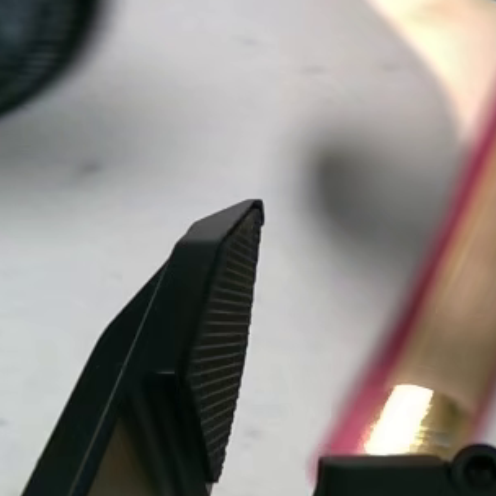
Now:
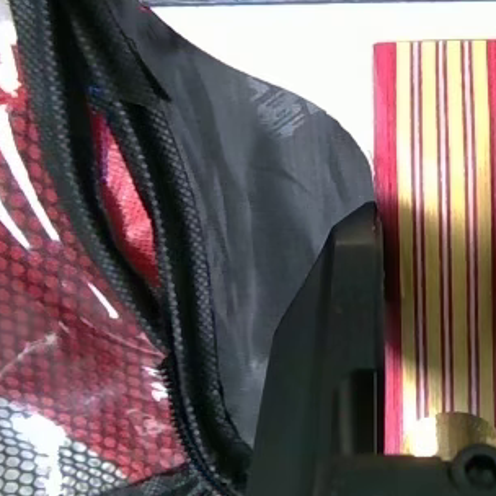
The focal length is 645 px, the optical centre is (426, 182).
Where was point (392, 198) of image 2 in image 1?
moved
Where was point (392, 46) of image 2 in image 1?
moved
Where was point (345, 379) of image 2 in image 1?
on the gripper
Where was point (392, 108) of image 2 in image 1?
moved
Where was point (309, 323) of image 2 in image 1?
on the gripper
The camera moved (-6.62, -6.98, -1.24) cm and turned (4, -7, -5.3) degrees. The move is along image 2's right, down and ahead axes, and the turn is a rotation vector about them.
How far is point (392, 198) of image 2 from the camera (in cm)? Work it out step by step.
Same point in image 1: it moved, so can't triangulate
Depth ~ 11.8 cm
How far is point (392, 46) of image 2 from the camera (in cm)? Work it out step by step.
Same point in image 1: it moved, so can't triangulate
Depth ~ 11.4 cm
